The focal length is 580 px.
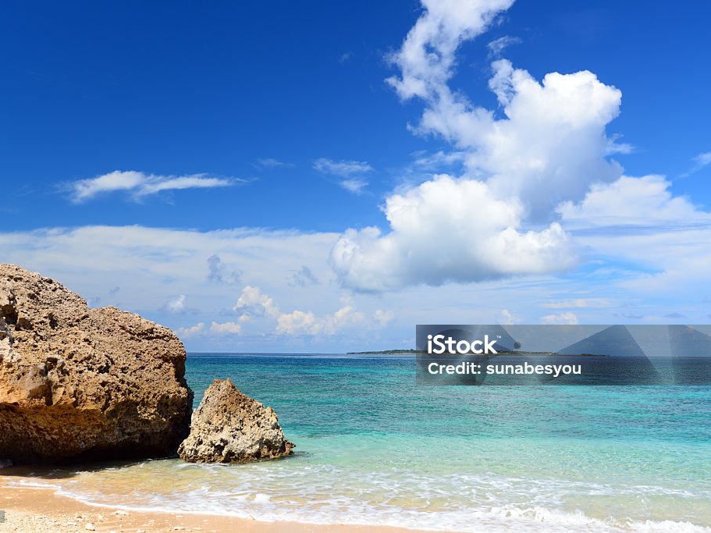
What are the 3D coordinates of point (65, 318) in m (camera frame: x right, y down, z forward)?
(-5.61, 1.01, 10.96)

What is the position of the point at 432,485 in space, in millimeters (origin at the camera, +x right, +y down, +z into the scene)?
(1288, 3672, 9684)

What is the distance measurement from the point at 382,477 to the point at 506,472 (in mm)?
2440

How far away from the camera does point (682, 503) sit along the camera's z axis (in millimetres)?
8954

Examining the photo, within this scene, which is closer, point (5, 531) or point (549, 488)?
point (5, 531)

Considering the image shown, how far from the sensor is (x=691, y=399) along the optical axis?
28579 millimetres

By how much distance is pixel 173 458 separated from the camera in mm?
11353

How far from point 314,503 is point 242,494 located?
47.3 inches

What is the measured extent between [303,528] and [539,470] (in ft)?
18.6

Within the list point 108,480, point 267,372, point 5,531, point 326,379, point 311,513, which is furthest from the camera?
point 267,372

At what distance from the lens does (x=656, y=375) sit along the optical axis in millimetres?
67601

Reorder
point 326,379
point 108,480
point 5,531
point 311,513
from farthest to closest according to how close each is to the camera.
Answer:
point 326,379 > point 108,480 > point 311,513 > point 5,531

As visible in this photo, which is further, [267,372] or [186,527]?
[267,372]

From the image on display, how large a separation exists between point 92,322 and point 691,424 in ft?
59.8

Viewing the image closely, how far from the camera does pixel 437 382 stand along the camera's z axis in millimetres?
40537

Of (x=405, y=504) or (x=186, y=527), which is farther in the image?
(x=405, y=504)

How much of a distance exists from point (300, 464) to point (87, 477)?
3.79m

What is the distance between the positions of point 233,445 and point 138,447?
6.05 feet

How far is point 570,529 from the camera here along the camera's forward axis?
7573mm

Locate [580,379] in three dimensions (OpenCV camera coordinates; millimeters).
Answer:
(19411, 9806, 50464)

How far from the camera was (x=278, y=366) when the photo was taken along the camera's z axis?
76.3 metres

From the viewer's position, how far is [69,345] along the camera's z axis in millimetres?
10320

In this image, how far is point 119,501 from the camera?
828 centimetres
